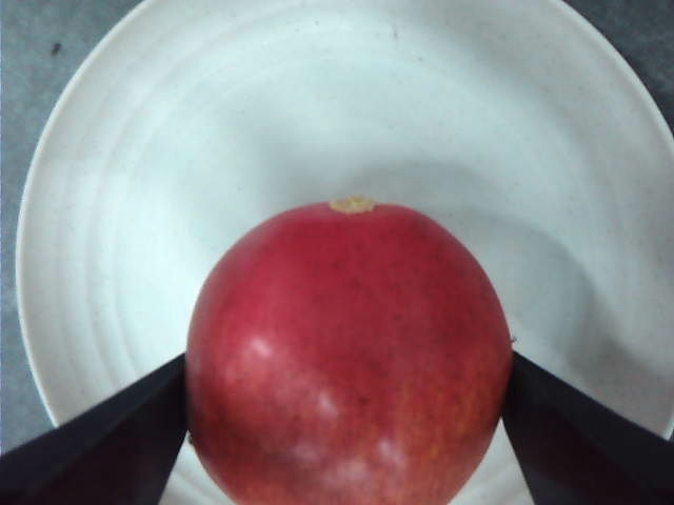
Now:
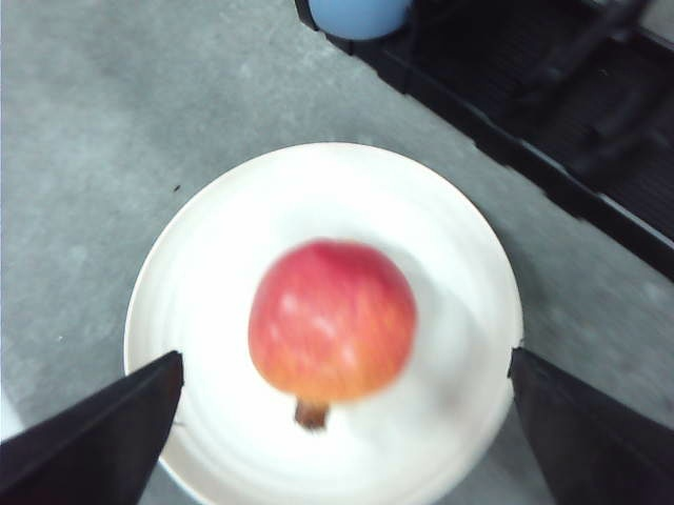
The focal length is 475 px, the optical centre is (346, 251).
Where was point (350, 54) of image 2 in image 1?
out of view
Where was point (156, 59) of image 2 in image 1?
out of view
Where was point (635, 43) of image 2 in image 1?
out of view
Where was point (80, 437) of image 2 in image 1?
on the gripper
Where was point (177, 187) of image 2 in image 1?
[56, 48]
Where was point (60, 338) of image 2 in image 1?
out of view
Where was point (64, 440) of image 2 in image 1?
on the gripper
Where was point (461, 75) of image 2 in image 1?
out of view
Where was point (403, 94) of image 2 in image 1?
out of view
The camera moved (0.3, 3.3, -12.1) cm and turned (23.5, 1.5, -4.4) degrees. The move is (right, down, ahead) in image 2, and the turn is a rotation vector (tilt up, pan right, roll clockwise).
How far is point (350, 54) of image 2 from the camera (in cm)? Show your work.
In image 1: out of view, so can't triangulate
Estimated depth ≈ 31.3 cm
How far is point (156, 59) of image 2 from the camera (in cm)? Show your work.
In image 1: out of view, so can't triangulate
Estimated depth ≈ 33.6 cm
